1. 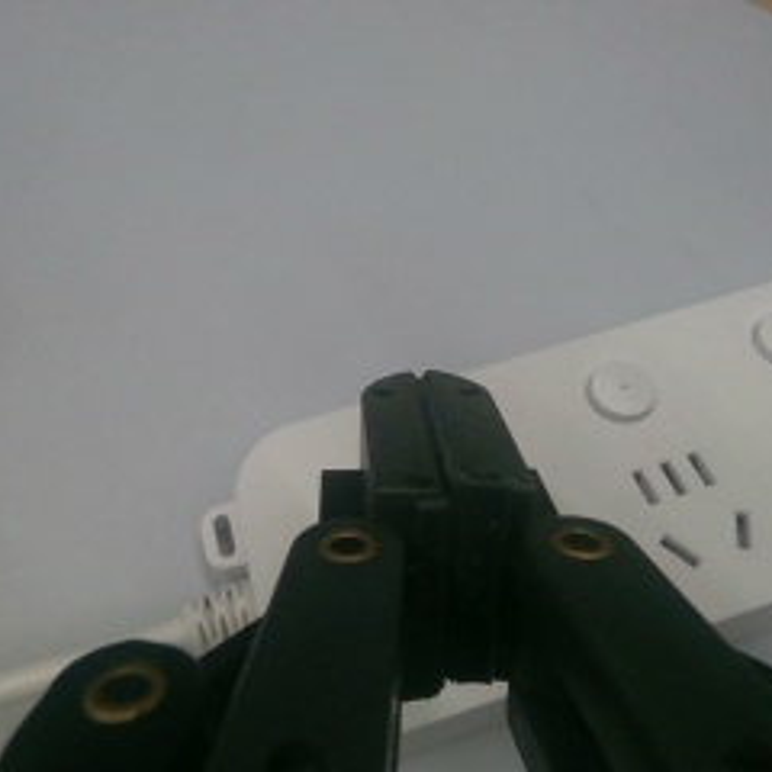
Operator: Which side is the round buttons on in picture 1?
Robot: right
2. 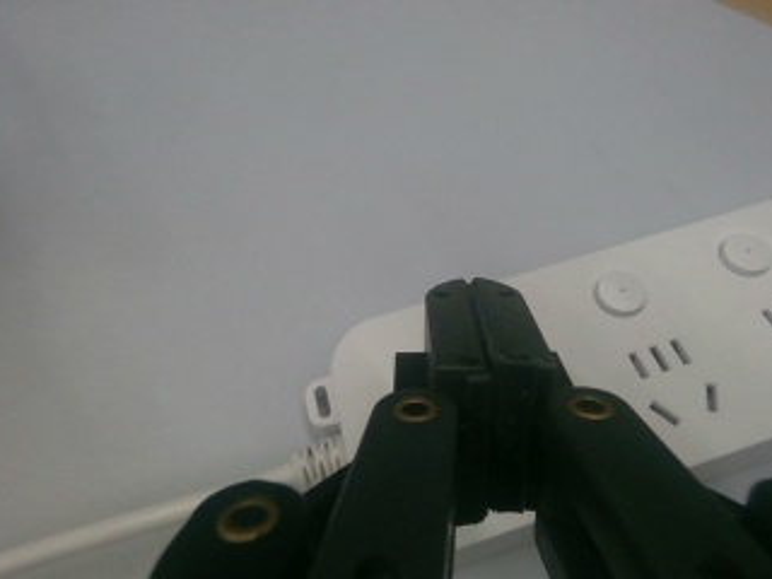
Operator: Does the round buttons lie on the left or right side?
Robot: right
